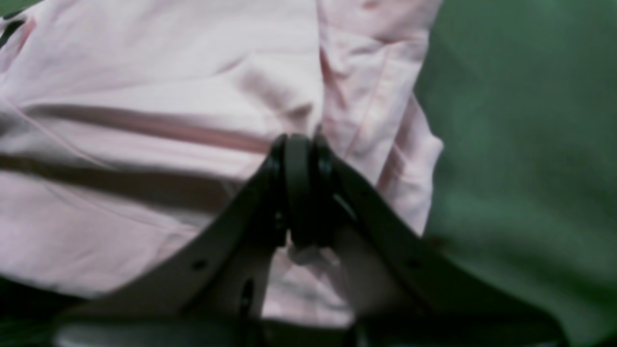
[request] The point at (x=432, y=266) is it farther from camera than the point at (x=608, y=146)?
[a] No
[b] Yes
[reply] a
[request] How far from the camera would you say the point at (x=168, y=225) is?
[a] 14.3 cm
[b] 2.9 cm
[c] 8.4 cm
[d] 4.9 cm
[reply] a
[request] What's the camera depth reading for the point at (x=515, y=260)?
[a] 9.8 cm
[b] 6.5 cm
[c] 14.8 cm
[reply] c
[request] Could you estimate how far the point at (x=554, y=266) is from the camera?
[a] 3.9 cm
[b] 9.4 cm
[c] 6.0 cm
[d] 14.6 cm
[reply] d
